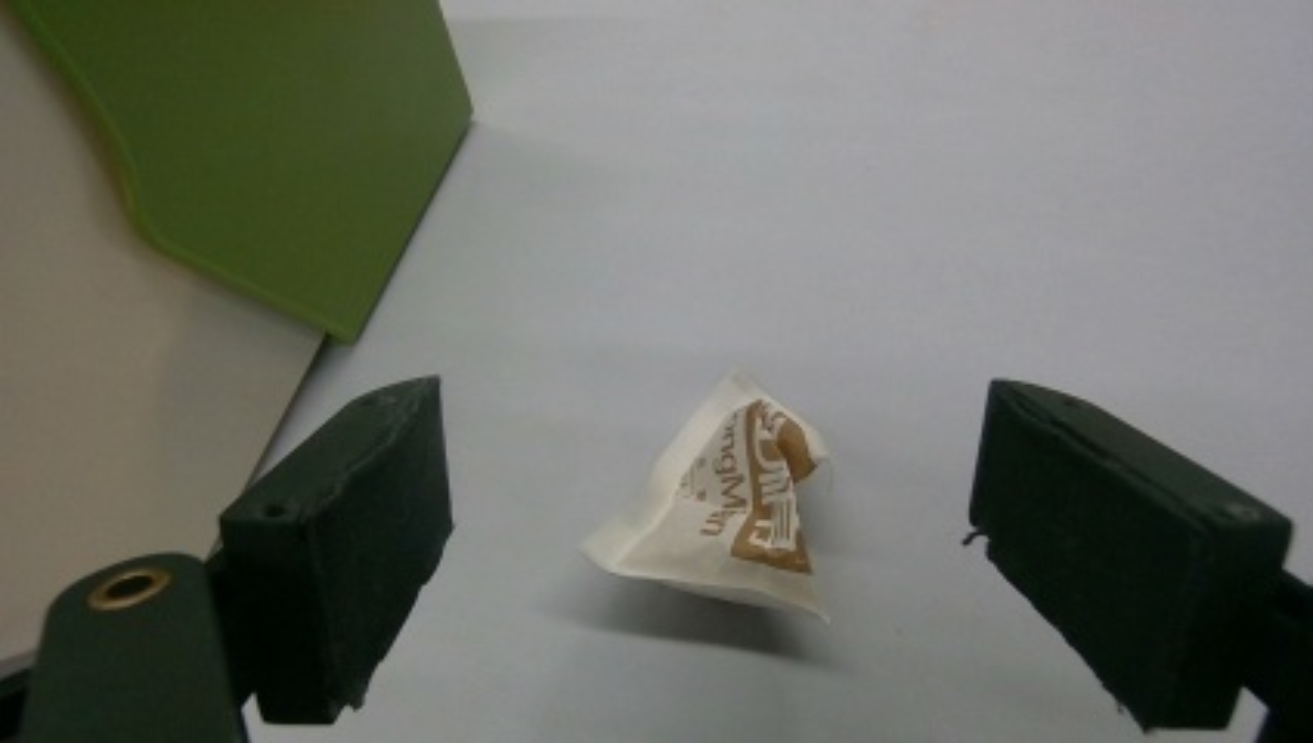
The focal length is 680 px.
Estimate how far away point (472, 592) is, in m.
0.146
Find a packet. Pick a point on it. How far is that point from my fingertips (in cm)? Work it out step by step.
Where the fingertips would meet: pixel (708, 410), depth ≈ 11.2 cm
Packet: pixel (707, 537), depth ≈ 13.2 cm
Ahead = object depth − fingertip depth = 13.2 − 11.2 = 2.0 cm
Right of the fingertips ≈ 0.1 cm
Down from the fingertips ≈ 2.6 cm
Straight-line distance = √(ahead² + right² + down²) = √(2.0² + 0.1² + 2.6²) = 3.3 cm
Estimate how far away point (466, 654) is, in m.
0.138
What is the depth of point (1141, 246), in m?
0.190
